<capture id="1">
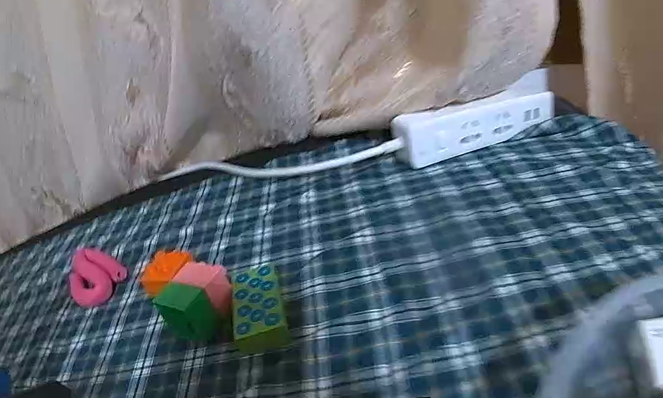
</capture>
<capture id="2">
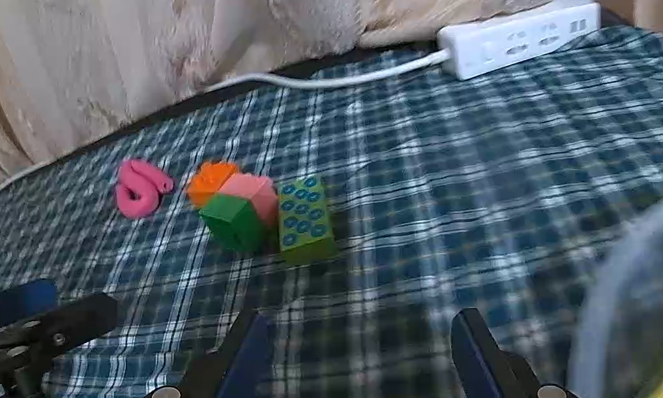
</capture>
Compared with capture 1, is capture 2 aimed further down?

yes

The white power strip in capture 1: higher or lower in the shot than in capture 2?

lower

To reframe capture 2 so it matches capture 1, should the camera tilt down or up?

up

